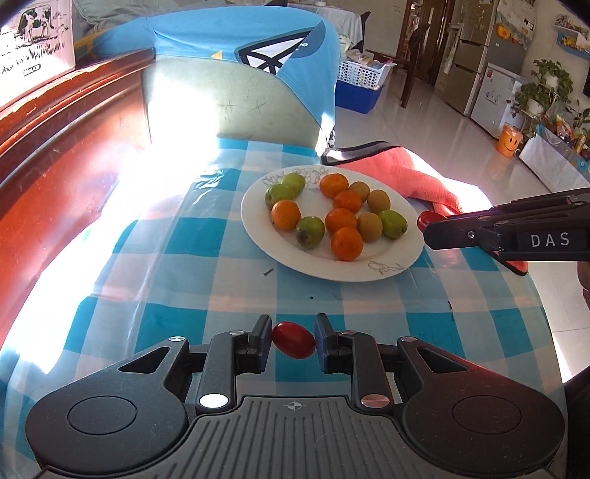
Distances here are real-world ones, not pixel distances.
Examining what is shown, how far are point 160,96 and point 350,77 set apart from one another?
1.54m

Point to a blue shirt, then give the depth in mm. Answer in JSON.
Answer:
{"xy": [236, 55], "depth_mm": 324}

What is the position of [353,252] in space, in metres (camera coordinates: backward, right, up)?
(-0.249, 0.053, 0.002)

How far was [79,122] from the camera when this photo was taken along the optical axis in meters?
0.21

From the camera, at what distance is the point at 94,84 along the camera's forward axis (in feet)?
0.66

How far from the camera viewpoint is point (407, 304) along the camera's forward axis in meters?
0.24

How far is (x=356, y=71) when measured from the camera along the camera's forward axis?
142.8 cm

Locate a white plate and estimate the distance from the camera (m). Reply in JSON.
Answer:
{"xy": [390, 259], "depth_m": 0.256}

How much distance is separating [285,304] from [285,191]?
4.99 inches

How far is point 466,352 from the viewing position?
0.676 feet

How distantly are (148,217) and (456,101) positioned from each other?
135.94 inches

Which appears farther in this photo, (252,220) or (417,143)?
(417,143)

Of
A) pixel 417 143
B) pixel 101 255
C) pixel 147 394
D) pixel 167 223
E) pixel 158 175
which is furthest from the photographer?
pixel 417 143

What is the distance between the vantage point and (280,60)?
1.092 feet

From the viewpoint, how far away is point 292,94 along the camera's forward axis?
373 millimetres

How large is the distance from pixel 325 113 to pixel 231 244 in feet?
0.92

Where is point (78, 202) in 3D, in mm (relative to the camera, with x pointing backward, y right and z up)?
(-245, -256, 61)

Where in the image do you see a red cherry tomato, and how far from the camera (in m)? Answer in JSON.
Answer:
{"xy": [294, 339], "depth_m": 0.130}

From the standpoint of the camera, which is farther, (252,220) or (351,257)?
(252,220)

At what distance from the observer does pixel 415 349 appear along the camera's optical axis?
0.09 m
